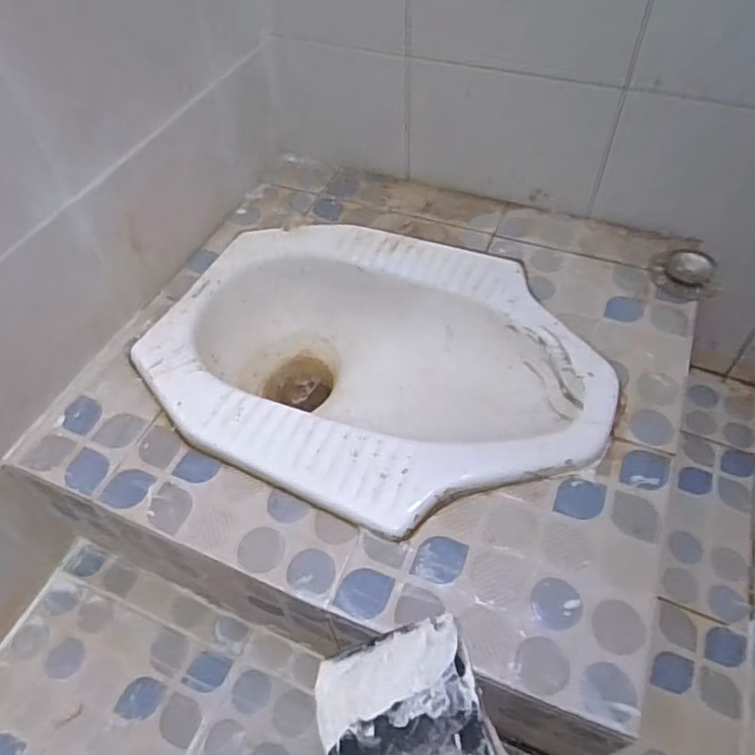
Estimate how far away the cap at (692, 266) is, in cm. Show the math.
Endpoints: (663, 267), (715, 267)
Physical size ≈ 6.2 cm
Size in the image = 715 - 663 = 52 px
Focal length ≈ 610 px
Depth = focal length * physical size / size in the image = 610 * 6.2 / 52 = 72.7 cm
